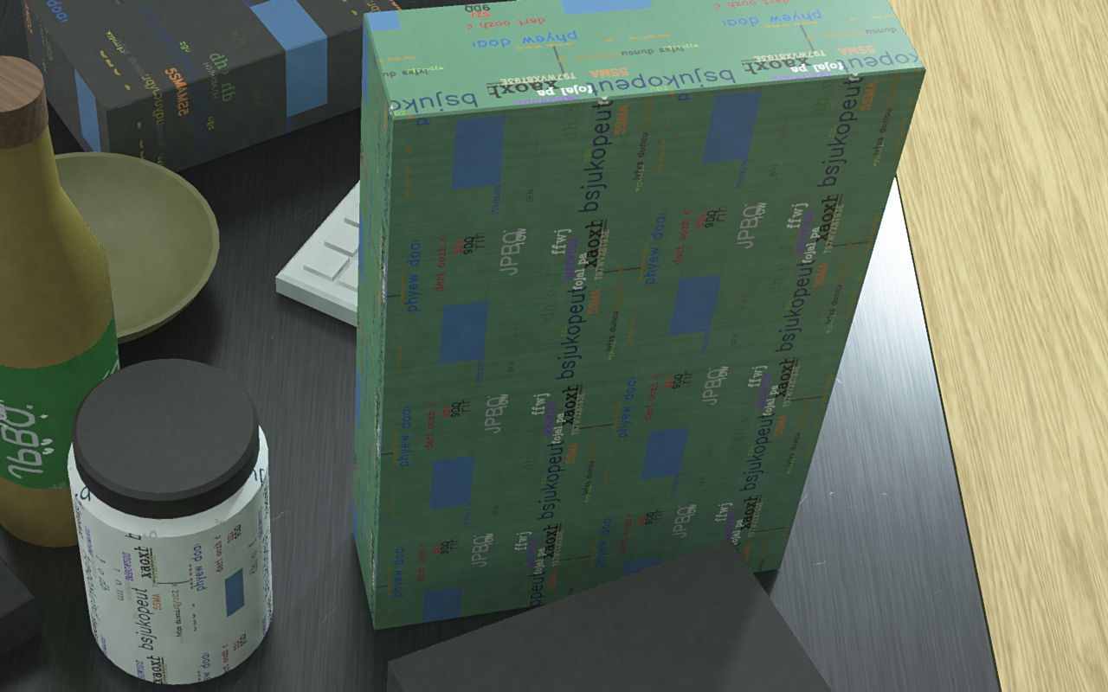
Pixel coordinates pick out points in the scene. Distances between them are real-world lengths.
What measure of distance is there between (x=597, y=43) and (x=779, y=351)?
16.0 cm

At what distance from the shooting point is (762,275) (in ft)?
2.342

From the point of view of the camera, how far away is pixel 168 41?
38.61 inches

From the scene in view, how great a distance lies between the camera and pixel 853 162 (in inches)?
26.80

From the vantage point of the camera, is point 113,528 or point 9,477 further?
point 9,477

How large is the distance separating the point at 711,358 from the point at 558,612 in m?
0.111

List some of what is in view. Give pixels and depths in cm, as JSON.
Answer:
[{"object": "box", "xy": [606, 282], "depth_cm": 69.6}]

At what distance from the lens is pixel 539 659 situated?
2.317ft

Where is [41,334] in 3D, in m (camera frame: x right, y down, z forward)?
(-0.193, -0.004, 0.742)

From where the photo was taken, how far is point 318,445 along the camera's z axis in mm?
889

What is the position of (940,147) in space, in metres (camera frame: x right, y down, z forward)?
(0.458, -0.235, 2.340)

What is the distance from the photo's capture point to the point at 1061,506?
1.986 meters

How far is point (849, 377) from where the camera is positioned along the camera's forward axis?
94.5 centimetres

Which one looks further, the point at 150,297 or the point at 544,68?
the point at 150,297

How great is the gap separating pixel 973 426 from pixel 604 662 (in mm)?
1403

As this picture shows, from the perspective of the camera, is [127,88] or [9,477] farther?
[127,88]

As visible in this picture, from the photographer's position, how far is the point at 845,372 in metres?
0.947

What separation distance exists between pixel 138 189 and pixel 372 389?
0.275 m
